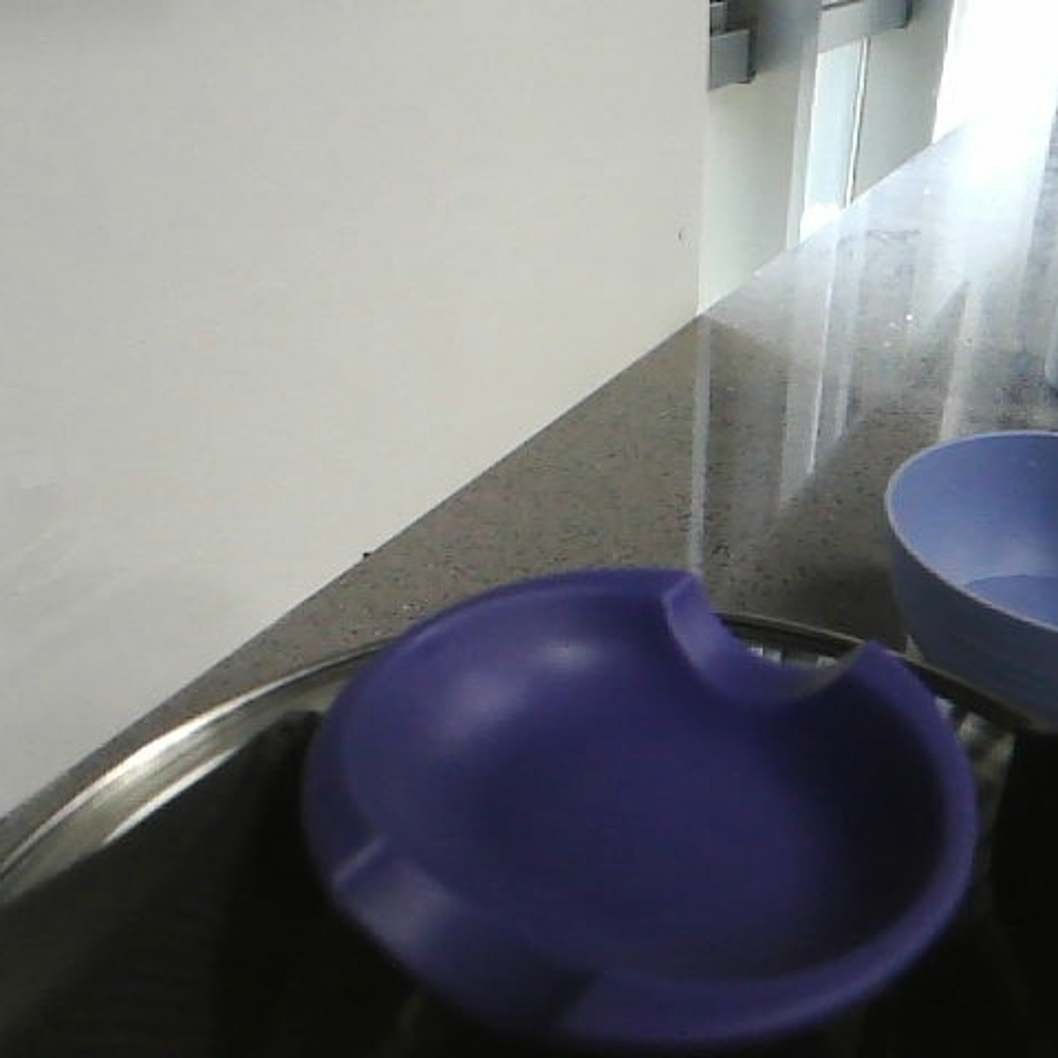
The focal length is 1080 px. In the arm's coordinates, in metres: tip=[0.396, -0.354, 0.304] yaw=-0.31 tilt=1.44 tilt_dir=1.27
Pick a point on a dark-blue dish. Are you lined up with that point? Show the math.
Dark-blue dish: pixel (631, 805)
Where the gripper would land if it went straight down: (671, 793)
Gap right in the image ≈ -0.005 m
Gap up in the image ≈ -0.005 m
Image right, in the arm's axes = (cos(yaw), sin(yaw)) = (cos(-0.31), sin(-0.31)) = (0.952, -0.305)
Image up, in the arm's axes = (-sin(yaw), cos(yaw)) = (0.305, 0.952)
Move = gap right × image right + gap up × image up = -0.005 × (0.952, -0.305) + (-0.005) × (0.305, 0.952) = (-0.006, -0.003) m
Goal = tip + move = (0.396, -0.354) + (-0.006, -0.003) = (0.390, -0.357) m
Length of the move = √((-0.006)² + (-0.003)²) = 0.007 m
Lined up (within 0.02 m)? 0.007 < 0.02, so yes
